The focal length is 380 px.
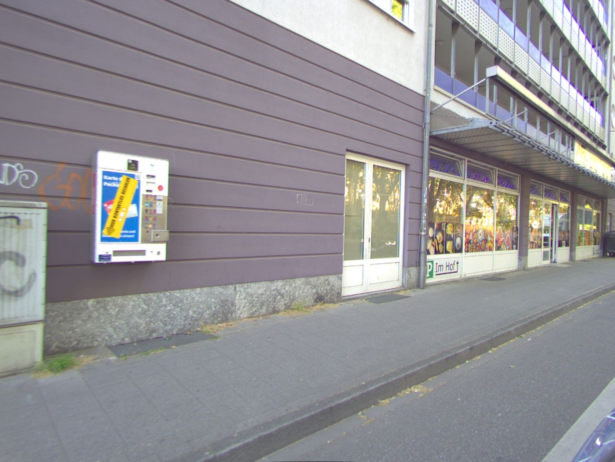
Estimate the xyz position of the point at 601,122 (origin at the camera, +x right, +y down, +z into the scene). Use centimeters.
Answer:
(1543, -545, 1971)

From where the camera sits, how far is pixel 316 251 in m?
5.93

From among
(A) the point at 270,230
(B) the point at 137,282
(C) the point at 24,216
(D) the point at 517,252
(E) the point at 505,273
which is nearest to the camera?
(C) the point at 24,216

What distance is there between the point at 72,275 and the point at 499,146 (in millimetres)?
9209

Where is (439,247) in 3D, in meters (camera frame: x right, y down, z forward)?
(3.06, 0.37, 8.75)

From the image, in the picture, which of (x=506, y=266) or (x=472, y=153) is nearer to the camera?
(x=472, y=153)

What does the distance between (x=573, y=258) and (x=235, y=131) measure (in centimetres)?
1723

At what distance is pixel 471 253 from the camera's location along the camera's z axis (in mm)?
9820

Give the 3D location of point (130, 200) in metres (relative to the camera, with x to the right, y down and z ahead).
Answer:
(-1.74, -0.29, 3.79)

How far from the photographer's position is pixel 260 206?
5218 millimetres

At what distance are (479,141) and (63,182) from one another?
8.28 m

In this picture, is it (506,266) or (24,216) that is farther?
(506,266)

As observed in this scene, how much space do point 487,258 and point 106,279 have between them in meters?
9.68

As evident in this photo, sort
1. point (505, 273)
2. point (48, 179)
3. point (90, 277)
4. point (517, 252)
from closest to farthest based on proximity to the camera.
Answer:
point (48, 179), point (90, 277), point (505, 273), point (517, 252)

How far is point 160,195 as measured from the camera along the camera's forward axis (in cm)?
397

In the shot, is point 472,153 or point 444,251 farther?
point 472,153

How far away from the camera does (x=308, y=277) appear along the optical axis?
19.0 ft

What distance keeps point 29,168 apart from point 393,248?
5964 millimetres

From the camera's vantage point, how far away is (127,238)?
3780 mm

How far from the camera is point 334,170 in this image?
6147 mm

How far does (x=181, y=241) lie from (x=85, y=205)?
3.42ft

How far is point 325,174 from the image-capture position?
5.99m

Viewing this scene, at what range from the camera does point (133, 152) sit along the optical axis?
4067mm
